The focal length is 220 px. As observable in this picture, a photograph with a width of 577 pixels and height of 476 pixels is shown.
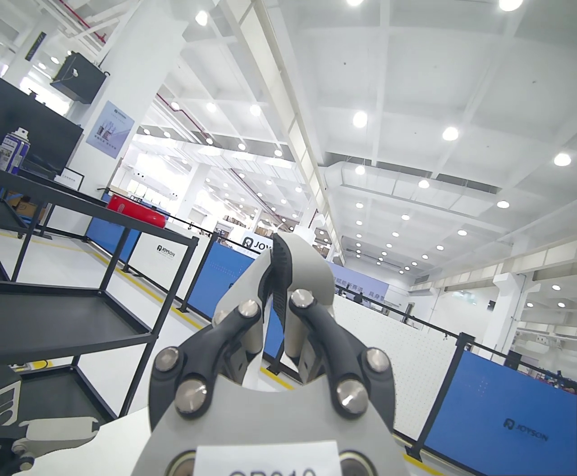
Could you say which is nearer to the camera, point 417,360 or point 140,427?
point 140,427

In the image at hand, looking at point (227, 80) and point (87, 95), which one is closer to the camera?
point (87, 95)

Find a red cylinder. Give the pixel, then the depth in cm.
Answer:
(134, 215), 62.7 cm

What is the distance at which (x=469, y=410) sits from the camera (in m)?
1.650

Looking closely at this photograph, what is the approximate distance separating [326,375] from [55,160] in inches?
159.02

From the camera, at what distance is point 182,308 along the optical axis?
2.854m

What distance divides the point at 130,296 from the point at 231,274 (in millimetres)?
1280

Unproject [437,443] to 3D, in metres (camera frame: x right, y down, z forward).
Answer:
(1.291, 1.729, 1.665)

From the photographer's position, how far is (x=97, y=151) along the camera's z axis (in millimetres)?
3132

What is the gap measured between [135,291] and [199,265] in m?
0.948

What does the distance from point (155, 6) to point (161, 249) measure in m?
3.580

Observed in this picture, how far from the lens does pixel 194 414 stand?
53 mm

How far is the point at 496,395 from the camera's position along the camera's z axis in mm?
1612

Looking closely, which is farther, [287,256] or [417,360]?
[417,360]

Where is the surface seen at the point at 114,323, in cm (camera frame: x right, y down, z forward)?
(-56.2, 29.7, 71.7)

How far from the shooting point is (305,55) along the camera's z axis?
3.409m

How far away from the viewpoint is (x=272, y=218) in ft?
22.892

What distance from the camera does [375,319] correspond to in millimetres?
2039
